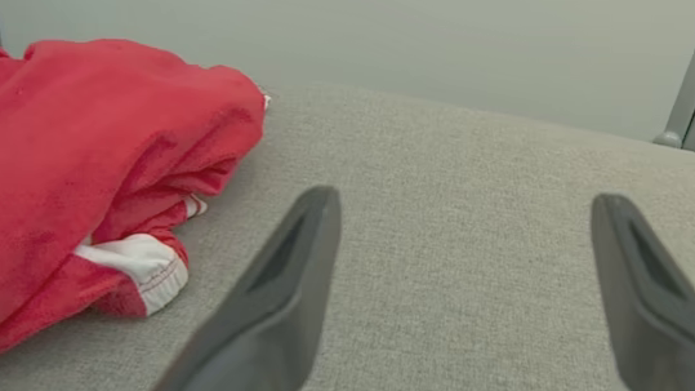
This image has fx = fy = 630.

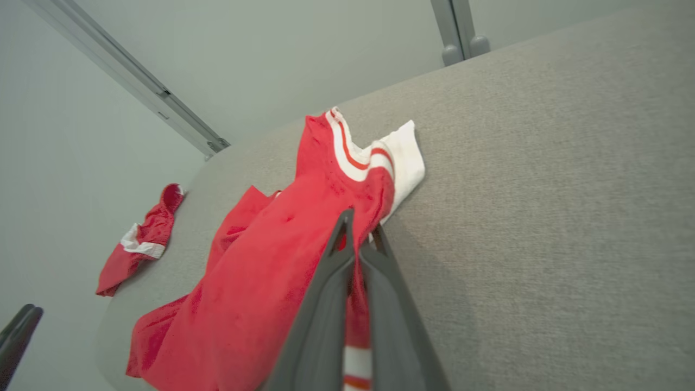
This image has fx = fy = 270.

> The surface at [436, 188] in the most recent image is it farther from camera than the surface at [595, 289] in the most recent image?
yes
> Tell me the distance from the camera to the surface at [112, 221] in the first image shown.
That's 10.6 inches.
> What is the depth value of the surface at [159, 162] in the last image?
36.1 inches from the camera.
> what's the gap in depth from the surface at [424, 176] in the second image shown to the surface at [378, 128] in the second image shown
3.5 inches behind.
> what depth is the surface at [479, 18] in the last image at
Its depth is about 23.2 inches.
